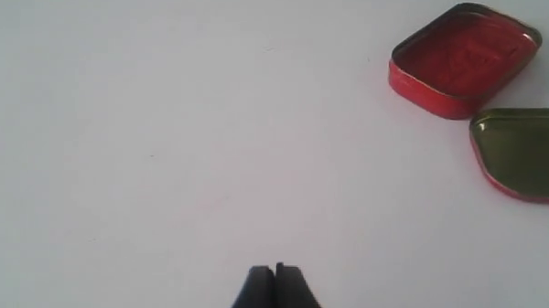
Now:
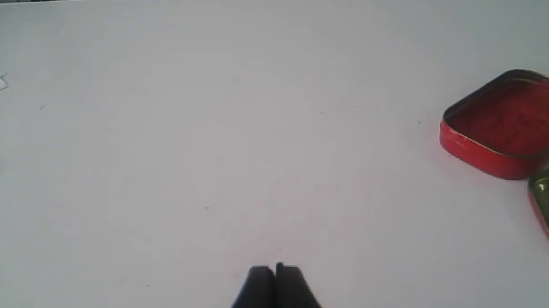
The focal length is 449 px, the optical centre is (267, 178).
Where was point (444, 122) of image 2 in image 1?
[392, 62]
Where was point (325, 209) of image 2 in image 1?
[274, 158]
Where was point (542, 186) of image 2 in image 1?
[482, 126]
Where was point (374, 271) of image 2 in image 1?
[323, 220]
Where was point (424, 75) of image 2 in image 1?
[374, 8]
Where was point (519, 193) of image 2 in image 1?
[461, 133]
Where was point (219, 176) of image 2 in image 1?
[163, 127]
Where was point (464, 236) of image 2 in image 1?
[408, 179]
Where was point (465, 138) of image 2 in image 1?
[412, 79]
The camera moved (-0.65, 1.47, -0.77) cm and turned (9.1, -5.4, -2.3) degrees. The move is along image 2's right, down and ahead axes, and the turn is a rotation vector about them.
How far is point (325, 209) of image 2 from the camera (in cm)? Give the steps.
Match in image 1: (274, 158)
Lens distortion: small
Without the rotation = (274, 158) rotated by (-9.1, 5.4, 2.3) degrees = (316, 231)
Disparity in y = 231 - 209 = 22 px
Pixels from centre = 231 - 178 = 53 px
Depth = (focal length · move down - pixels from centre · move ahead) / disparity = (449 · 1.47 - 53 · (-0.77)) / 22 = (660.03 - (-40.81)) / 22 = 700.84 / 22 = 31.9 cm
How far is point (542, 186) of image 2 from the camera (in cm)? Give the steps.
Match in image 1: (482, 126)
Lens distortion: small
Without the rotation = (482, 126) rotated by (-9.1, 5.4, 2.3) degrees = (536, 207)
Disparity in y = 207 - 186 = 21 px
Pixels from centre = 207 - 178 = 29 px
Depth = (focal length · move down - pixels from centre · move ahead) / disparity = (449 · 1.47 - 29 · (-0.77)) / 21 = (660.03 - (-22.33)) / 21 = 682.36 / 21 = 32.5 cm
